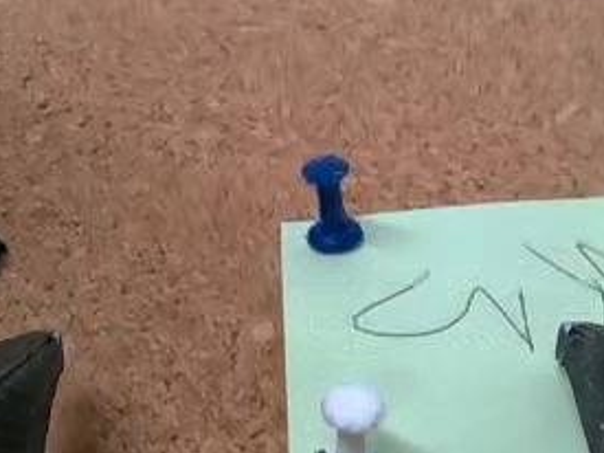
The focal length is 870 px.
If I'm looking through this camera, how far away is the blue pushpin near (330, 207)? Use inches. approximately 4.8 in
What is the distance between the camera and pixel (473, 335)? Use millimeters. approximately 115 mm
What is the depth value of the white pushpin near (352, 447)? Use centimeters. approximately 9.3 cm
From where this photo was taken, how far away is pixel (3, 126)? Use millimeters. approximately 153 mm
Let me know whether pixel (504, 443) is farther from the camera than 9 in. nope
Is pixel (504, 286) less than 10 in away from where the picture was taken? yep
